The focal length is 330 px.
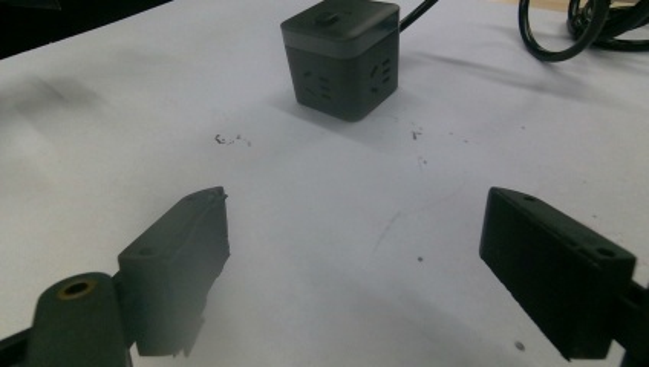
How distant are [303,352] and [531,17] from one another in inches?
13.21

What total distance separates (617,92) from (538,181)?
0.337 feet

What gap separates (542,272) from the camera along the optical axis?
0.074 metres

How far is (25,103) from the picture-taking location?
0.311m

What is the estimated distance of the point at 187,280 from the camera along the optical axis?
0.071 meters

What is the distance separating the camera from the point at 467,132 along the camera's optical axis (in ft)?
0.655

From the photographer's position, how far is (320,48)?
0.195m

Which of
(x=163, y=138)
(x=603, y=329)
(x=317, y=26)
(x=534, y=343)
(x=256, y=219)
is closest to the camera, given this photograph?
(x=603, y=329)

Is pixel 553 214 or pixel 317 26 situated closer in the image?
pixel 553 214

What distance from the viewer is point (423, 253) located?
0.485 feet

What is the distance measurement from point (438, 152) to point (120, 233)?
183mm

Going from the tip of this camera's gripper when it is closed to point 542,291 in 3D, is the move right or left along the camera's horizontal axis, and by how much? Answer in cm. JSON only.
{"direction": "right", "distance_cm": 4.1}

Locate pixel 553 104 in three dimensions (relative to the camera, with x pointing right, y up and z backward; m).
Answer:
(0.144, 0.049, -0.207)

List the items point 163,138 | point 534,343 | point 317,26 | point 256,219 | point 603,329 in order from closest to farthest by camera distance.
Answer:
1. point 603,329
2. point 534,343
3. point 256,219
4. point 317,26
5. point 163,138

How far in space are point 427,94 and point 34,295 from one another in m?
0.254

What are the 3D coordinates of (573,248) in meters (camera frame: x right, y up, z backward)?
(0.051, -0.013, -0.067)

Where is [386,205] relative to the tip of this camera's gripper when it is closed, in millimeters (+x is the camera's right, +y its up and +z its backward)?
(23, -5, -57)

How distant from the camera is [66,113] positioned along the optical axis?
28.6 cm

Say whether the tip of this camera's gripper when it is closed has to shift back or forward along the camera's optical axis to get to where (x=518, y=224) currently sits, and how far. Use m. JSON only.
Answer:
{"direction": "back", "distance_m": 0.031}

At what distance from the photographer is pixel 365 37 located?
0.189 m

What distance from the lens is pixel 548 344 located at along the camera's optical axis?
0.381ft

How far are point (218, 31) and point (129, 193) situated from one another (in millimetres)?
250

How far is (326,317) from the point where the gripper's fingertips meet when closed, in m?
0.053

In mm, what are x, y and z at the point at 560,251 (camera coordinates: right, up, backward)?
(50, -14, -69)

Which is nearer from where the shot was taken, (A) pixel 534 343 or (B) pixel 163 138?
(A) pixel 534 343

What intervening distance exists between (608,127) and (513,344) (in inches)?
5.74

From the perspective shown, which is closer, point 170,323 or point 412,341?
point 170,323
